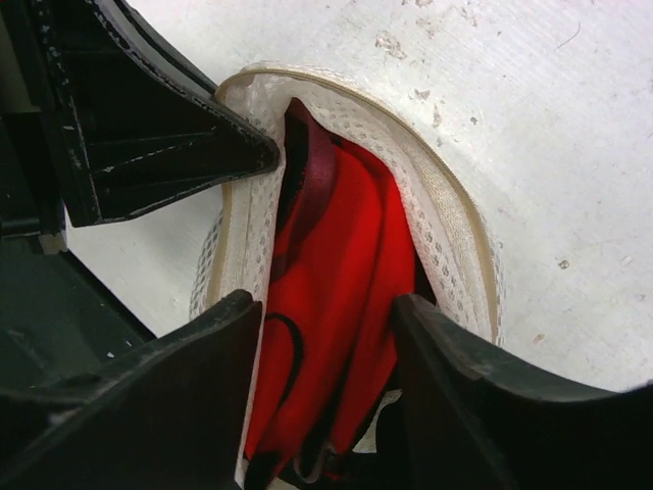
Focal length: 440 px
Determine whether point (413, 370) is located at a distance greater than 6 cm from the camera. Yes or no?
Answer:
Yes
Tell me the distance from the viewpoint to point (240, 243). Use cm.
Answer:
19.3 cm
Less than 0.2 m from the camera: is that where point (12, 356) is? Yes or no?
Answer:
No
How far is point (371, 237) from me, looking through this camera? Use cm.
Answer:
16.2 cm
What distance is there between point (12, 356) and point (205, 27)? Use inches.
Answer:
9.7 in
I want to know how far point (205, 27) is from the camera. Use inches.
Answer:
10.8 in
